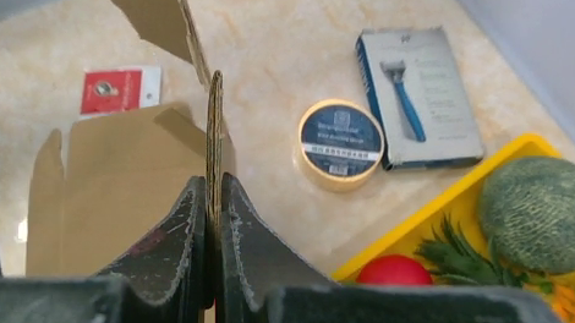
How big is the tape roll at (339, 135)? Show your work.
Actual size ~ 11.3 cm
Edges: (340, 99), (340, 191)
Size in pixels = 191 - 99 = 92 px
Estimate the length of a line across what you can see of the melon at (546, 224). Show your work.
Actual size ~ 11.2 cm
Edges: (546, 157), (546, 272)
Size in pixels = 272 - 157 = 115 px
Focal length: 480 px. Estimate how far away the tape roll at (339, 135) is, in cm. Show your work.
Distance = focal length * actual size / size in pixels = 480 * 11.3 / 92 = 59.0 cm
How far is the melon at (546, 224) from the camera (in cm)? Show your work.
Distance = focal length * actual size / size in pixels = 480 * 11.2 / 115 = 46.7 cm
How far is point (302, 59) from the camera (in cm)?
66.7
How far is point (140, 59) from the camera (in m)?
0.674
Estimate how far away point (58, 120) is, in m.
0.632
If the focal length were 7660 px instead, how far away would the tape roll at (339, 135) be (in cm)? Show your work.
Distance = focal length * actual size / size in pixels = 7660 * 11.3 / 92 = 940.8 cm
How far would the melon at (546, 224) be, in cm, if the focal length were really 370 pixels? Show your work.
Distance = focal length * actual size / size in pixels = 370 * 11.2 / 115 = 36.0 cm
